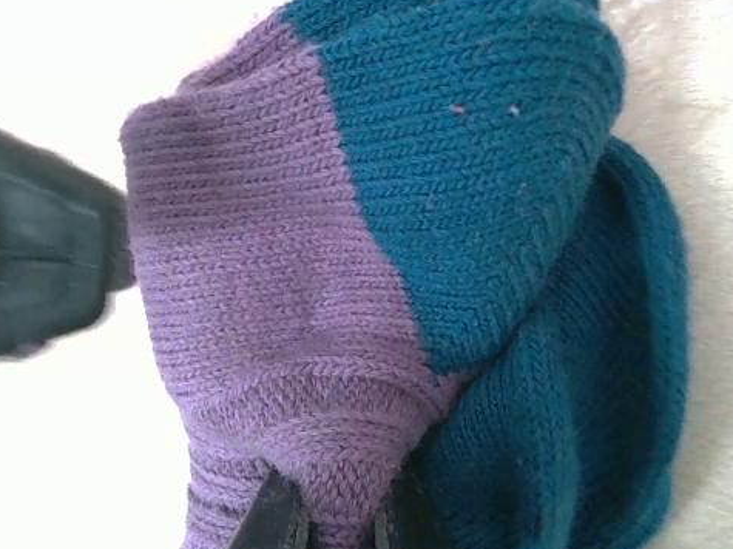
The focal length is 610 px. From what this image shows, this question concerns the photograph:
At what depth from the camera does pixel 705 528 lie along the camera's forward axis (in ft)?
0.288

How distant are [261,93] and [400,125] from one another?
0.018 m

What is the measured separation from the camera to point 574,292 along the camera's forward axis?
3.36 inches

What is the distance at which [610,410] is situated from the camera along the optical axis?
86 mm

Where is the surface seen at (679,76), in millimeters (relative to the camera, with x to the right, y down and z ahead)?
(45, -29, 90)

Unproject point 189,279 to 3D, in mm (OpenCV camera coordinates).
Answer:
(-24, 1, 80)

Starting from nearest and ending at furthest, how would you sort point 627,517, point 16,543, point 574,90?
point 574,90
point 627,517
point 16,543

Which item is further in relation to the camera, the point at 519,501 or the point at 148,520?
the point at 148,520

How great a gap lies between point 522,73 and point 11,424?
0.243m

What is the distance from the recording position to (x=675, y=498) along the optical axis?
0.090 m

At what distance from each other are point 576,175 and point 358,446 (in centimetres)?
4.0

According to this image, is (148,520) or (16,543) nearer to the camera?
(148,520)

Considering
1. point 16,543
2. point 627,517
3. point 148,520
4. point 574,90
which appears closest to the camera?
point 574,90

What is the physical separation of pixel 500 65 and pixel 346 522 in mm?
53

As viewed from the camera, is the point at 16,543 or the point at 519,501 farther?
the point at 16,543

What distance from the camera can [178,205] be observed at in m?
0.078

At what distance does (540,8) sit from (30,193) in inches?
2.45

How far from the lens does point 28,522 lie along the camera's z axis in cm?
22.2

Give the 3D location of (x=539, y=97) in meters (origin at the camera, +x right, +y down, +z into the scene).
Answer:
(0.018, -0.019, 0.064)

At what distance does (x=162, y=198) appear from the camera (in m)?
0.077

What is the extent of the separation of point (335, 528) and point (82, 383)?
0.512ft

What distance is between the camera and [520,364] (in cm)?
7.8

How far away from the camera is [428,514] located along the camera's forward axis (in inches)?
2.73
